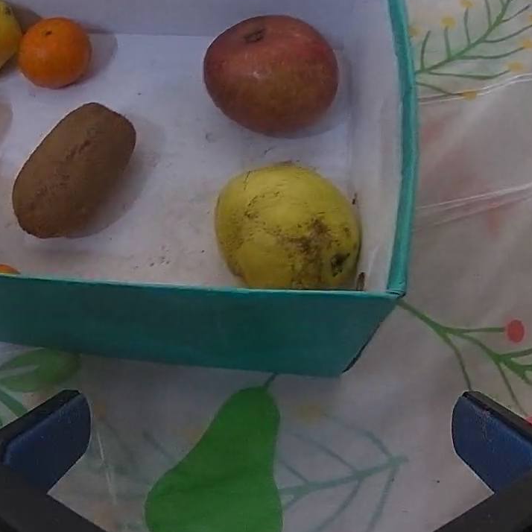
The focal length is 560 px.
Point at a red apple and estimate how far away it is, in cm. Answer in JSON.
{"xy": [270, 75], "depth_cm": 25.2}
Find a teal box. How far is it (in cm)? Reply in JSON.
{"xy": [111, 317], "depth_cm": 17.8}
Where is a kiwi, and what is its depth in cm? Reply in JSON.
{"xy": [72, 170], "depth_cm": 24.5}
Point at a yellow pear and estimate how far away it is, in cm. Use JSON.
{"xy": [287, 228], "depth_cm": 21.6}
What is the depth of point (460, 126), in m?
0.305
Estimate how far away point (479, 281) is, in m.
0.269
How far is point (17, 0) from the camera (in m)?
0.291
